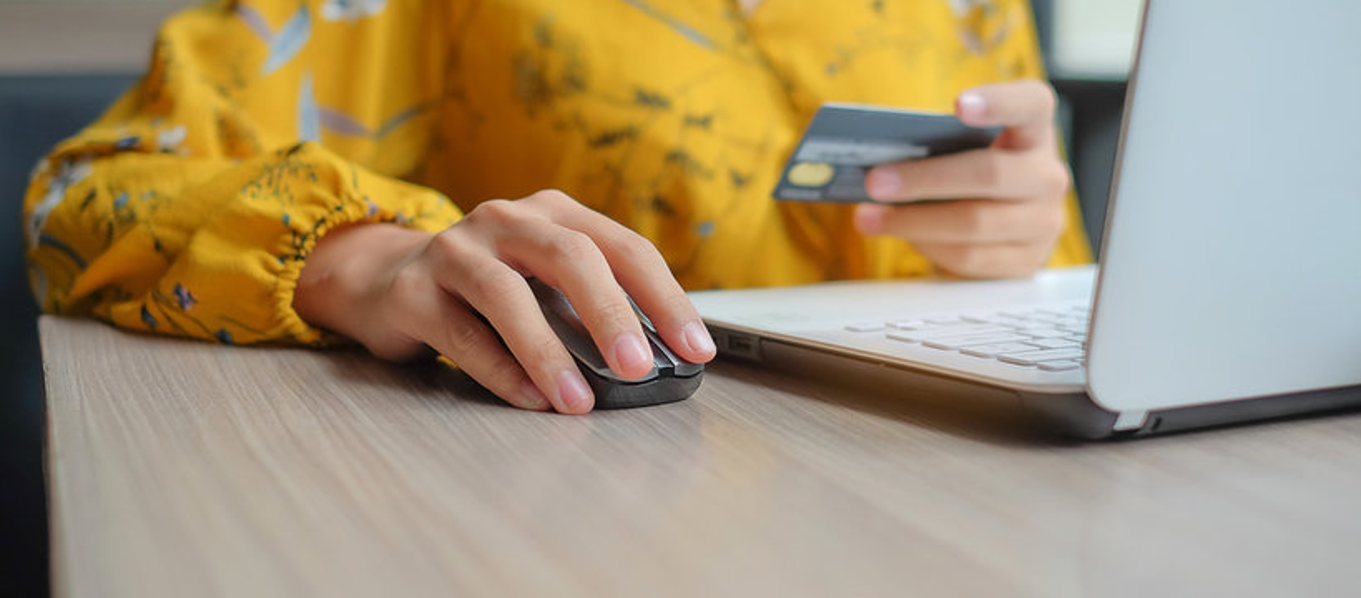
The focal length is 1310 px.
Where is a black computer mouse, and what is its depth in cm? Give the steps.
Location: (599, 371)
Endpoints: (529, 281), (687, 397)
Size in the image = √((687 − 529)² + (397 − 281)²) = 196 px
Real size ≈ 9.3 cm
Depth = focal length × real size / size in the image = 1310 × 9.3 / 196 = 62.2 cm
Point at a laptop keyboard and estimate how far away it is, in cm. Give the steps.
Location: (999, 334)
Endpoints: (846, 329), (1085, 338)
Size in the image = √((1085 − 846)² + (338 − 329)²) = 239 px
Real size ≈ 12.2 cm
Depth = focal length × real size / size in the image = 1310 × 12.2 / 239 = 66.9 cm
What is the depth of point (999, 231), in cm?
99.7
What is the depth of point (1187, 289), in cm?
52.1
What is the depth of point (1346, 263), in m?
0.56
